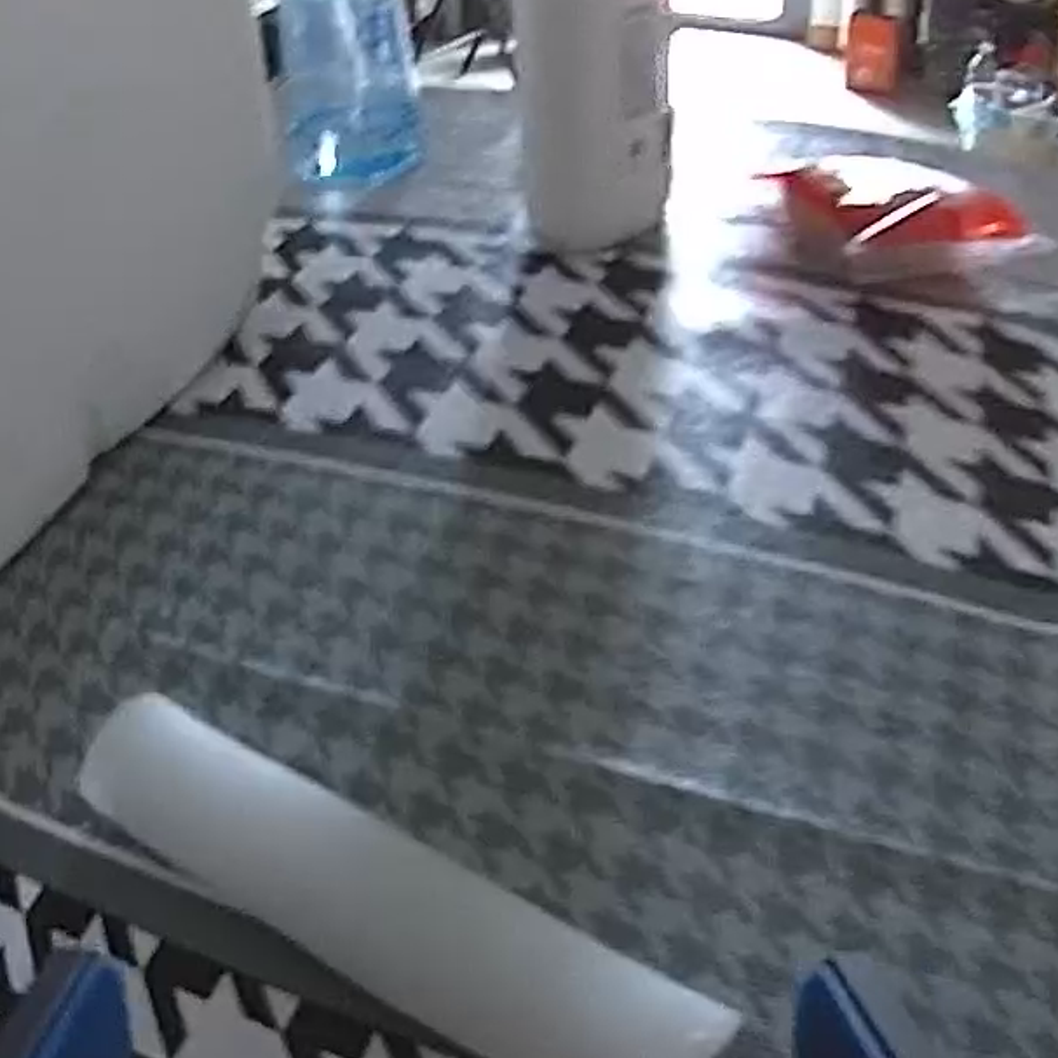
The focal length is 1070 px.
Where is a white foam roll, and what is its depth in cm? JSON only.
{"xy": [422, 931], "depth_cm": 14.3}
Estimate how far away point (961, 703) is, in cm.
17.4
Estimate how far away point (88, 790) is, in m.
0.168
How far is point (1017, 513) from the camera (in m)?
0.209
